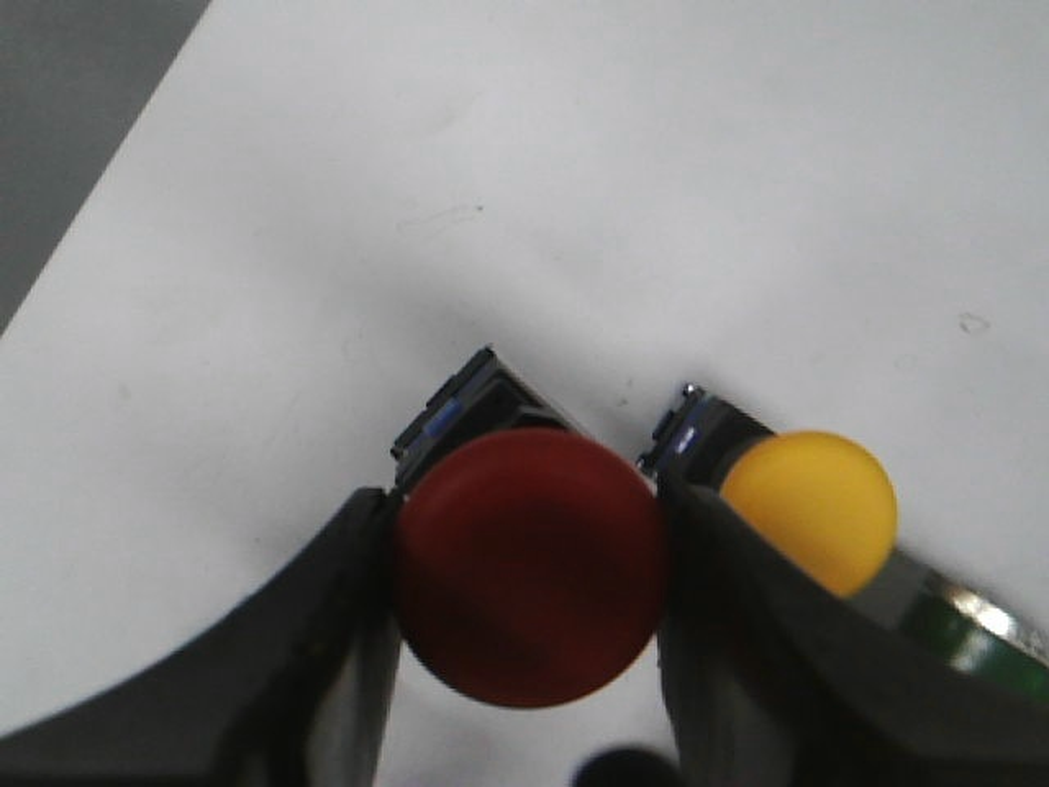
Relative to the camera, the red round cap sits at a depth of 11 centimetres.
A grasp on the red round cap requires a jaw opening of about 4 centimetres.
The Euclidean distance from the red round cap at 533,561 to the yellow button at 810,491 measures 9 centimetres.
The yellow button appears at a camera distance of 17 centimetres.
